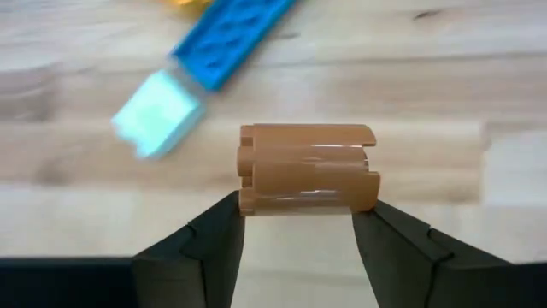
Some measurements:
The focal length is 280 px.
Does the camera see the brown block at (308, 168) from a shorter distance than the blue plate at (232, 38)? yes
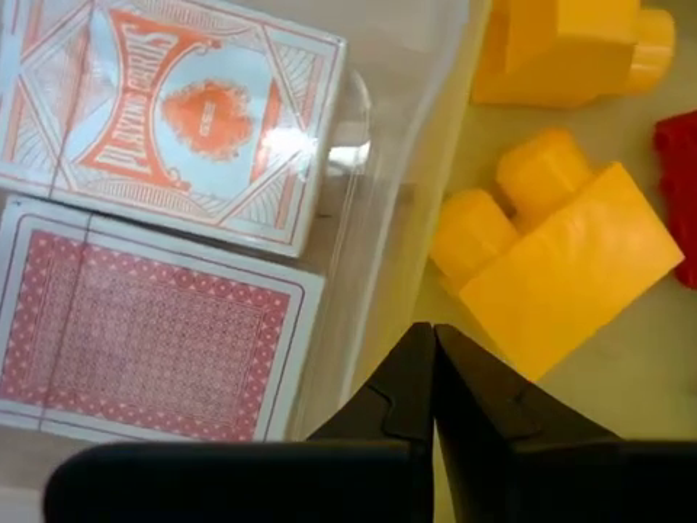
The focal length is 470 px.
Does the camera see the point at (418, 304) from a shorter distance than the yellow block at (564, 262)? no
